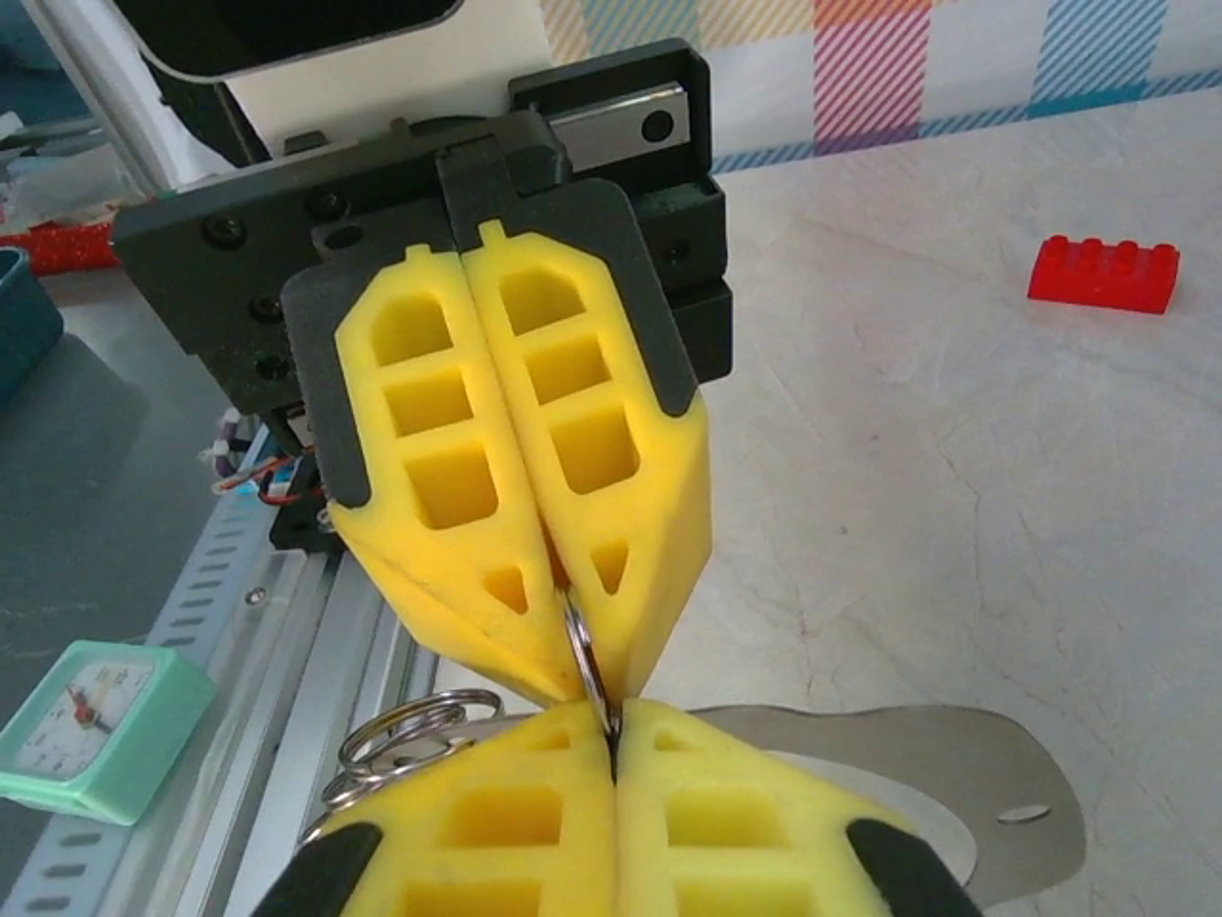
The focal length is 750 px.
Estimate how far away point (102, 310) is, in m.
0.626
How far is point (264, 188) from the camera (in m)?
0.118
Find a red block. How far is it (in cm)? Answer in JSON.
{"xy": [1131, 277], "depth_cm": 37.9}
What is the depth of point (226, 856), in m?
0.272
